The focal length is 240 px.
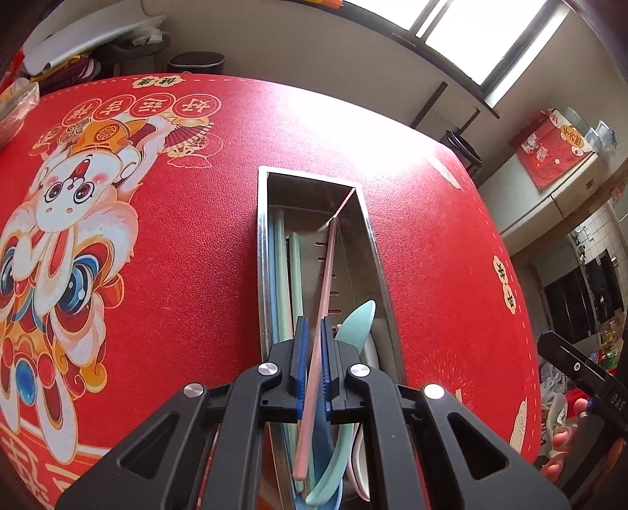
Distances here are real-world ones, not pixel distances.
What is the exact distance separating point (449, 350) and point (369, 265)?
0.143 meters

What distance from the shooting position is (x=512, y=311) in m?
0.308

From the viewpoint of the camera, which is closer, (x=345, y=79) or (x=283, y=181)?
(x=283, y=181)

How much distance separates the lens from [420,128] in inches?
47.45

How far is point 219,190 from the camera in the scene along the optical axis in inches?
8.33

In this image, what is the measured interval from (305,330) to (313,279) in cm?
9.4

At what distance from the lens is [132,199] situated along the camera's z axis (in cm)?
17.3

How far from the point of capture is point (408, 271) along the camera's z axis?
24.9 cm

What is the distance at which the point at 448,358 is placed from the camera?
215mm

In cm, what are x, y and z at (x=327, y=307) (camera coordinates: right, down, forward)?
(1.2, 3.7, 18.7)

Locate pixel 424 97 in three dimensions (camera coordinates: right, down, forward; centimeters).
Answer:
(62.0, -90.4, 100.9)

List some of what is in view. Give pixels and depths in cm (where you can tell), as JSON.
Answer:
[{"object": "red festive-printed bench", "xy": [189, 243], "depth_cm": 17.7}, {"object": "slim pink chopstick", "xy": [322, 299], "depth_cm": 18.8}, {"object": "white spoon", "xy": [362, 463]}, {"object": "mint-green spoon", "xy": [356, 325], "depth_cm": 13.1}, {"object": "long rectangular stainless-steel tray", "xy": [261, 252], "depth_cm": 15.1}]

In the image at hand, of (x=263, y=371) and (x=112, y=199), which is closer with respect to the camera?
(x=263, y=371)

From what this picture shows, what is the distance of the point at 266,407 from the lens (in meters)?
0.067

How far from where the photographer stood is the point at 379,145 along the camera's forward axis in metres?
0.366

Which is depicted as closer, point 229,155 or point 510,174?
point 229,155

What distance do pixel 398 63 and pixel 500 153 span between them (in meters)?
1.135

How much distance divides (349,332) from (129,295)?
0.158 meters
